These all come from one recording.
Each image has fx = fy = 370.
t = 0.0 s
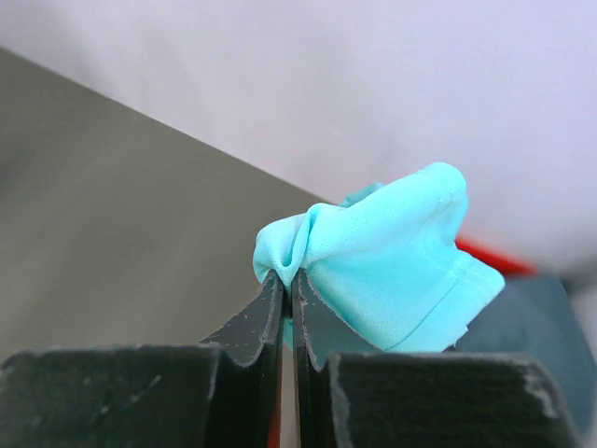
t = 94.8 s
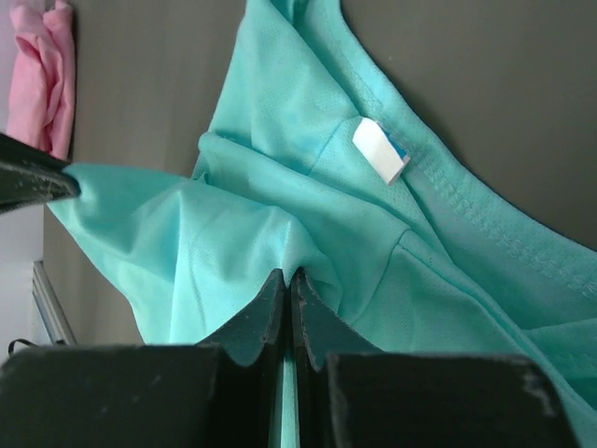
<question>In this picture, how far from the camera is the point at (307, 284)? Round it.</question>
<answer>5 inches</answer>
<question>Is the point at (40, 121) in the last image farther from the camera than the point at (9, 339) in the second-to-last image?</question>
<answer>nope</answer>
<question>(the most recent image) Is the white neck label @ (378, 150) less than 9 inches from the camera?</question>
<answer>yep</answer>
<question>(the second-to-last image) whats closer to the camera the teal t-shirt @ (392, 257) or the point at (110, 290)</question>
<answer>the teal t-shirt @ (392, 257)</answer>
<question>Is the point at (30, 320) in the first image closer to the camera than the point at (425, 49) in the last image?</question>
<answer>nope</answer>
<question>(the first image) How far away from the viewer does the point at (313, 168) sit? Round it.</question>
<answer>24 inches</answer>
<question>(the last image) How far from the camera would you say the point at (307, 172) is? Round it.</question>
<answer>7 inches</answer>
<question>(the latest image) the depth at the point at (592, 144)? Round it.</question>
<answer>4 inches</answer>
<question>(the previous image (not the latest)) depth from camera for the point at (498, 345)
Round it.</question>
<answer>18 inches</answer>
